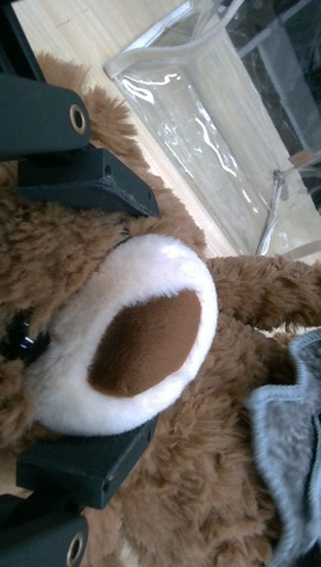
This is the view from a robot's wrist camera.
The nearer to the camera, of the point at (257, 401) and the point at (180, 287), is the point at (180, 287).
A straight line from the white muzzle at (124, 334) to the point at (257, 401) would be 9.0 cm long.
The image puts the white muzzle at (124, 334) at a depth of 8.2 cm.
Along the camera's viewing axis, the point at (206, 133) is 32.2 cm out.
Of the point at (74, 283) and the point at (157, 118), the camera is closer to the point at (74, 283).
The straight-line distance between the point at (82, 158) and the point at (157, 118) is 23.6 cm.
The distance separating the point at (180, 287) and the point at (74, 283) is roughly 3.1 cm.
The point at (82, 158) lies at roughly 6.9 cm from the camera.
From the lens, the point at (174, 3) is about 32.2 cm away.
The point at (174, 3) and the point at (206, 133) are 14.5 cm apart.
